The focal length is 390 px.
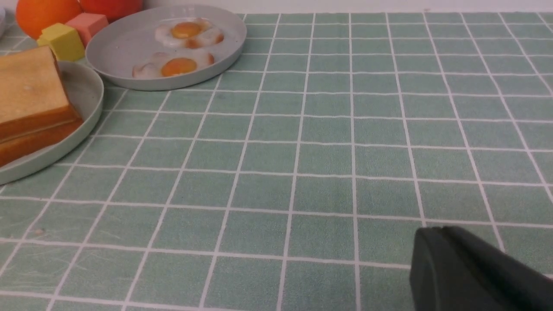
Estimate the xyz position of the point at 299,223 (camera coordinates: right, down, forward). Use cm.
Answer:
(1.1, 4.5, 28.9)

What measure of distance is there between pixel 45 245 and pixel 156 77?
0.710 feet

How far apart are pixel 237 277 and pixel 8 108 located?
256mm

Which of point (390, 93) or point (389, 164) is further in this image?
point (390, 93)

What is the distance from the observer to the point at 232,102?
1.332ft

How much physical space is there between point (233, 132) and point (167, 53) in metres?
0.171

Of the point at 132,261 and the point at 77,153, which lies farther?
the point at 77,153

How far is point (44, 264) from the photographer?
275 millimetres

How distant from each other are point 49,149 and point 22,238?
0.263 feet

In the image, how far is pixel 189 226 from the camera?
11.48 inches

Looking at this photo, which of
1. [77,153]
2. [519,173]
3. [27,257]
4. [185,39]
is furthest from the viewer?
[185,39]

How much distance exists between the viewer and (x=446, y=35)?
489 mm

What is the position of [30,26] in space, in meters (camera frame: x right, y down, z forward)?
(-0.308, -0.166, 0.476)

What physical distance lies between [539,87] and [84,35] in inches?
20.15

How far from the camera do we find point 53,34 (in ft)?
1.498

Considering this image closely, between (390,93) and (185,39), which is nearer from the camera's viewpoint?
(390,93)

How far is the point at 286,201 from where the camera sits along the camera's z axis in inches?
12.00

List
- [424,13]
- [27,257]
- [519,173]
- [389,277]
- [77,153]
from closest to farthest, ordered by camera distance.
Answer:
[389,277]
[27,257]
[519,173]
[77,153]
[424,13]

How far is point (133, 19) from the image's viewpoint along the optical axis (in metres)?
0.517

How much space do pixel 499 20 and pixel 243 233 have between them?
1.471 ft

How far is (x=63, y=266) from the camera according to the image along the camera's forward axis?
272mm

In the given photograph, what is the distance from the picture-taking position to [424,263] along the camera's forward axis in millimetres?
95

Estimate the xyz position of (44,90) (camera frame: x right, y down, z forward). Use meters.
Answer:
(-0.219, -0.066, 0.359)
